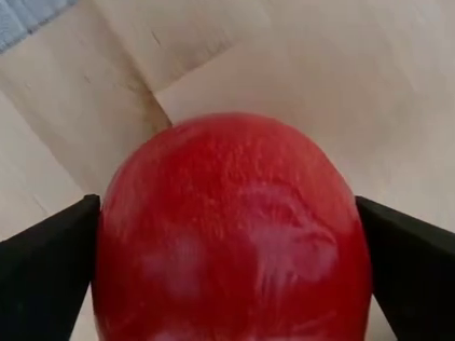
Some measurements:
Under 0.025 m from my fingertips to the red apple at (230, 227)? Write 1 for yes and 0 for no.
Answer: 0
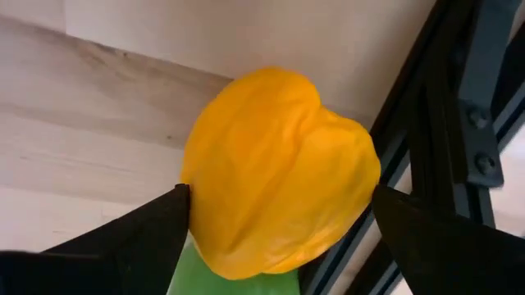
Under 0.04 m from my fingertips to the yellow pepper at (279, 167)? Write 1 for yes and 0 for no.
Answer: 1
